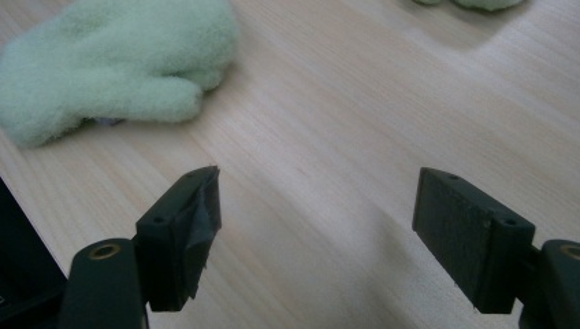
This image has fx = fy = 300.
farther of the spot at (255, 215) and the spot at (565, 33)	the spot at (565, 33)
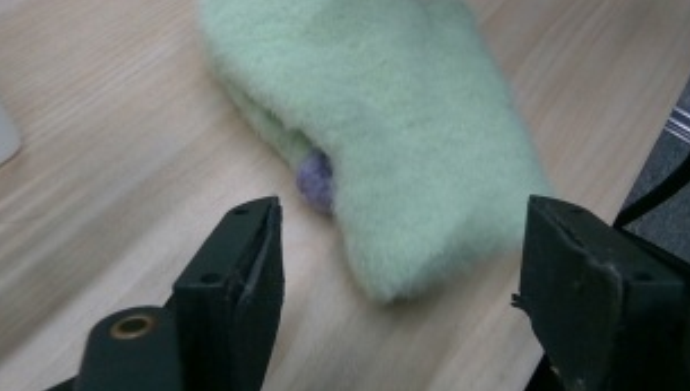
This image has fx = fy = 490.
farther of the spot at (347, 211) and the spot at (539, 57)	the spot at (539, 57)
